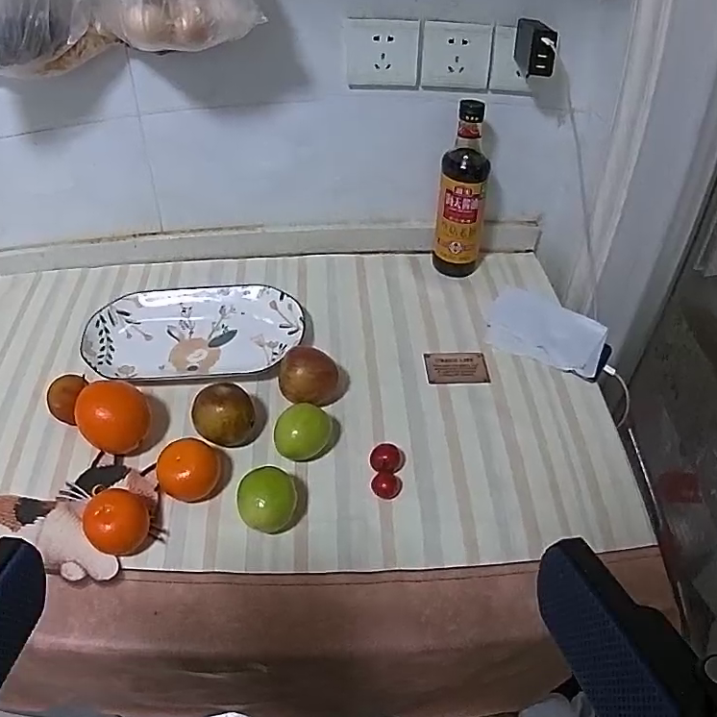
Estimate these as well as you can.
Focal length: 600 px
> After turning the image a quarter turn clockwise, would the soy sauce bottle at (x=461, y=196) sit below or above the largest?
below
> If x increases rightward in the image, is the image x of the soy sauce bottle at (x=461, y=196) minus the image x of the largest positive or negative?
positive
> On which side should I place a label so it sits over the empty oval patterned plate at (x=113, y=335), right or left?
left
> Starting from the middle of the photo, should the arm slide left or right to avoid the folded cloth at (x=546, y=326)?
left
